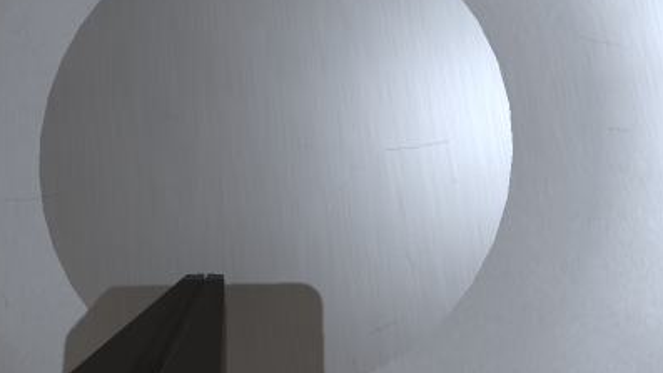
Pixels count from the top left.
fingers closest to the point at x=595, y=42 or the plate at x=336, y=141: the plate
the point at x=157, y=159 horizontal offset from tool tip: 1.9 centimetres left
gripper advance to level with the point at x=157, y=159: 2.2 centimetres
